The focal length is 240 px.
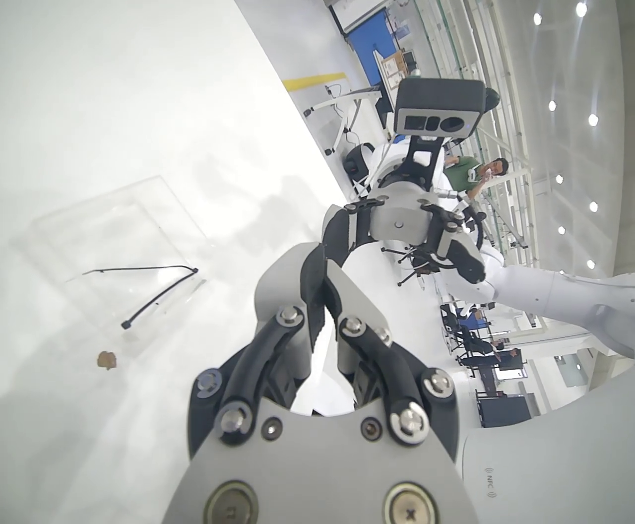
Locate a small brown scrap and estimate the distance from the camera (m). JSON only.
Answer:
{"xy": [107, 360], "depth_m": 0.158}

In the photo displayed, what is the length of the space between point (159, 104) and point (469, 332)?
216.38 inches

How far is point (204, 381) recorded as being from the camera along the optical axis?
71 millimetres

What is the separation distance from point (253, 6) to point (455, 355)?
5.77m

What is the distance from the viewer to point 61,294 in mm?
147

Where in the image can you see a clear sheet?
(124,208)

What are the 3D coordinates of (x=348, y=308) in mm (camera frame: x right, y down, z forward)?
(11, 20, 100)

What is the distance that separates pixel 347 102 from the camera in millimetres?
2810

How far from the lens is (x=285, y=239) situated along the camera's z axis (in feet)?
1.23

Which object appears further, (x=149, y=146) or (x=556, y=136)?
(x=556, y=136)

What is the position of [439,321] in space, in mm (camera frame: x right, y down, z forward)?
(2204, 1134, 4441)

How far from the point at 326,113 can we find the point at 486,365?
16.503ft

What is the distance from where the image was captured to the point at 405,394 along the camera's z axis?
6.4 centimetres

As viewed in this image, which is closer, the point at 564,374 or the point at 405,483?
the point at 405,483

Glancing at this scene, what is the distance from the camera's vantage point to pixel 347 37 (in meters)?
4.20

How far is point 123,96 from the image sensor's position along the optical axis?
0.21 m

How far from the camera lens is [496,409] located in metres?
3.48

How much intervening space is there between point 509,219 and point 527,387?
3.55m
